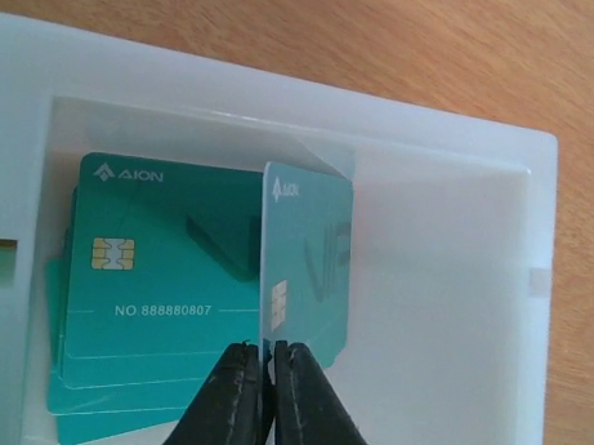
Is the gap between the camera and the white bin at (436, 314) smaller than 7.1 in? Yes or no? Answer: yes
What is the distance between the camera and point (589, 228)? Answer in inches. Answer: approximately 9.9 in
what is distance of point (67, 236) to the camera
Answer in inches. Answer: approximately 5.2 in
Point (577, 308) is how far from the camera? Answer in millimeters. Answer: approximately 249 mm
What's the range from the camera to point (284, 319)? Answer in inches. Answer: approximately 3.9 in
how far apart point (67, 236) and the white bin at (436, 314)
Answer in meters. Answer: approximately 0.100 m
